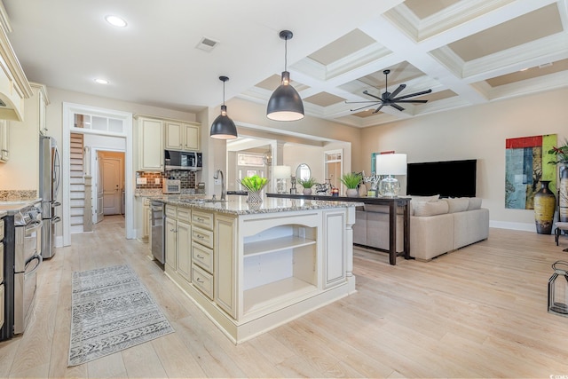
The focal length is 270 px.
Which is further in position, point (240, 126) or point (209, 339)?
point (240, 126)

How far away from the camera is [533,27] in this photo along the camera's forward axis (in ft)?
12.7

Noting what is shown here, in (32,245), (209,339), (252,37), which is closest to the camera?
(209,339)

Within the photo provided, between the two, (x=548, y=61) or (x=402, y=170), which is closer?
(x=402, y=170)

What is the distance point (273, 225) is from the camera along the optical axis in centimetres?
199

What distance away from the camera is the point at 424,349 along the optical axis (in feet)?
5.56

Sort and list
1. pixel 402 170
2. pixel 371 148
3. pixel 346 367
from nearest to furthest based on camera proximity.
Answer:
pixel 346 367, pixel 402 170, pixel 371 148

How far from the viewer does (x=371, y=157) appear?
8781mm

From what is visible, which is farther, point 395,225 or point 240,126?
point 240,126

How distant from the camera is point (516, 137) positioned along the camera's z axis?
6062 millimetres

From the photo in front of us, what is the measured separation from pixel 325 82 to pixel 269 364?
4772 millimetres

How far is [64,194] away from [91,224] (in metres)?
1.71

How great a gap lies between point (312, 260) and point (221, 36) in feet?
8.59

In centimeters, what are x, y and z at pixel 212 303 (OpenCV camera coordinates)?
(-56, 89, 210)

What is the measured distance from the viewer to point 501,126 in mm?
6266

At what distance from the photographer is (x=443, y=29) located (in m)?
3.48

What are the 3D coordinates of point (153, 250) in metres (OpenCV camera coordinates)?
(-1.76, 0.82, 3.60)

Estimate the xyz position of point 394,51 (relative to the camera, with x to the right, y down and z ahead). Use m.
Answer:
(1.63, -2.03, 3.95)

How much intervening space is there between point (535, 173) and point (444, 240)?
3.83 metres

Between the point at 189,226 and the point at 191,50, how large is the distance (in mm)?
2244

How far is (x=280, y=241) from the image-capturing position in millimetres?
2320

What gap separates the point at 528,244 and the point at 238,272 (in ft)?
17.0

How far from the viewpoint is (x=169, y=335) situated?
186cm
